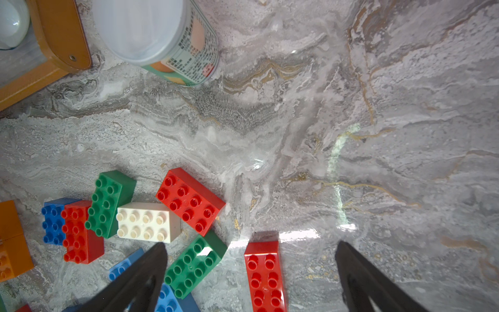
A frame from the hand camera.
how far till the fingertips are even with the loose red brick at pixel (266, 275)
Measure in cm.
3.5 centimeters
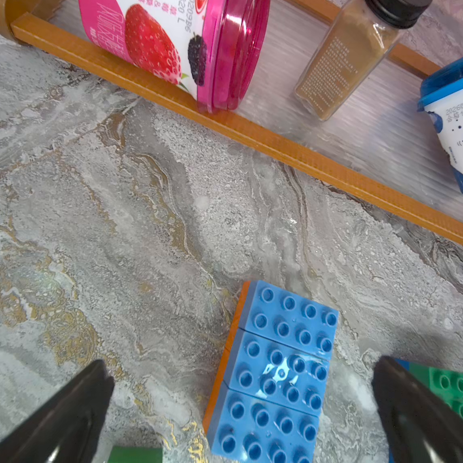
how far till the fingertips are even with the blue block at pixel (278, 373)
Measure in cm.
4.9 centimeters
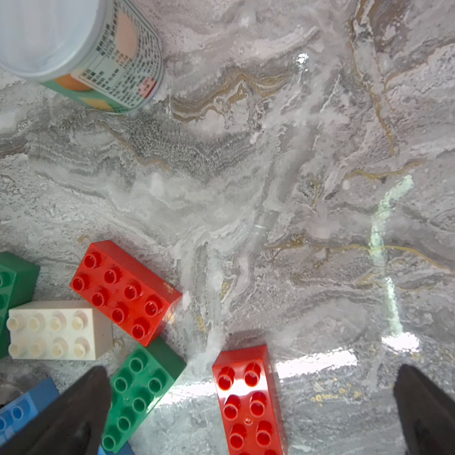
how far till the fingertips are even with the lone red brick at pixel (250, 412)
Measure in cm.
4.1 centimeters
